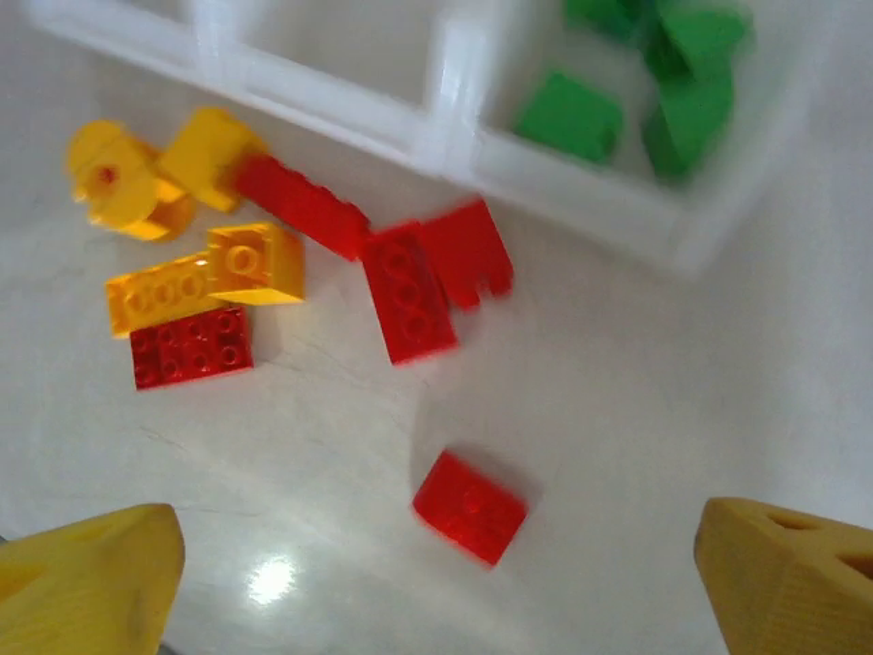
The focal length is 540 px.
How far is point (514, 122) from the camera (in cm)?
23.9
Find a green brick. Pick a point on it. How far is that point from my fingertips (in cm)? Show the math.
Where the fingertips would meet: at (438, 531), depth ≈ 9.3 cm
Green brick: at (570, 119), depth ≈ 23.3 cm
Forward = object depth - fingertip depth = 23.3 - 9.3 = 14.0 cm
Right of the fingertips ≈ 6.0 cm
Down from the fingertips ≈ -12.7 cm
Total distance = sqrt(forward^2 + right^2 + down^2) = sqrt(14.0^2 + 6.0^2 + (-12.7)^2) = 19.8 cm
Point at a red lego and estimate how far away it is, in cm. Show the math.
Location: (471, 511)
Edges: (426, 480), (512, 538)
Apparent size = sqrt((512 - 426)^2 + (538 - 480)^2) = 104 px
Real size ≈ 4.6 cm
Depth = focal length * real size / apparent size = 540 * 4.6 / 104 = 23.9 cm
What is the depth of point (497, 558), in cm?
23.9
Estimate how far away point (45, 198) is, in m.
0.311
